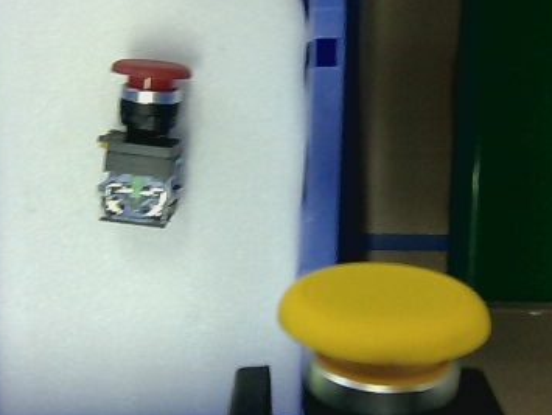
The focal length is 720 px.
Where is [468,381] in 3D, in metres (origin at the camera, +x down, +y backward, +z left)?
(0.036, -0.152, -0.040)

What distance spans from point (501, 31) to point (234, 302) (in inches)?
7.69

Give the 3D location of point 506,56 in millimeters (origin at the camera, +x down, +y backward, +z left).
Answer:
(-69, -321, -105)

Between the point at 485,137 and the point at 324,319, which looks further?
the point at 485,137

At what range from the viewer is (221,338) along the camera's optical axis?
1.304 ft

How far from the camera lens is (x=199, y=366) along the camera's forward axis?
40.1 centimetres

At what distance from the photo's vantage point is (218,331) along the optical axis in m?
0.397

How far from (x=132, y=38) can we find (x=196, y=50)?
3.3cm

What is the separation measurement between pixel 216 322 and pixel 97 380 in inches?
2.85

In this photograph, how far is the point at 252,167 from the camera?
377 millimetres

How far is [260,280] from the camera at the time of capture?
0.390m

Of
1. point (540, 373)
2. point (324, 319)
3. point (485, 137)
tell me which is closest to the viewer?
point (324, 319)

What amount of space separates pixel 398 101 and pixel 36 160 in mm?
196

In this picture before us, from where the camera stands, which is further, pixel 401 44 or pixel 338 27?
pixel 401 44

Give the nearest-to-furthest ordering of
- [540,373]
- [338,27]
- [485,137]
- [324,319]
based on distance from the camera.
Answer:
[324,319]
[338,27]
[485,137]
[540,373]

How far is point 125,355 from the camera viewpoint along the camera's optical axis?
15.80 inches

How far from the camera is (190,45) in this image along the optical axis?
0.365 metres

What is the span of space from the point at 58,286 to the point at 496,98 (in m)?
0.246

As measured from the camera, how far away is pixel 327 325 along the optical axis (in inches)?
5.45

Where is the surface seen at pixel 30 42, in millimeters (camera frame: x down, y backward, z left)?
(-84, -368, 125)

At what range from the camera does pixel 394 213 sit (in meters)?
0.409

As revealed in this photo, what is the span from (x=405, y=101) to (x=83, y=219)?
185 mm

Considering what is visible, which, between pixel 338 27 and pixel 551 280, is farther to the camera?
pixel 551 280
